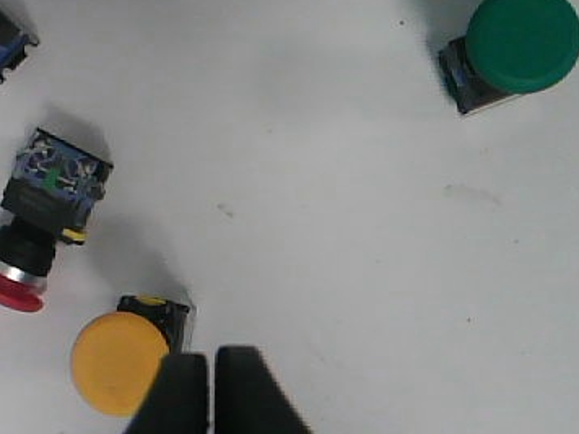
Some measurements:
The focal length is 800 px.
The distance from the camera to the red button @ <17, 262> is 34 centimetres.
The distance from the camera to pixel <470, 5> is 36 centimetres.
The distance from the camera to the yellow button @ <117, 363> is 30 centimetres.
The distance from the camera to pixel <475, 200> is 37 centimetres.
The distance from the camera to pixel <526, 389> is 37 centimetres.
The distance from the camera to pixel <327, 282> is 37 centimetres.
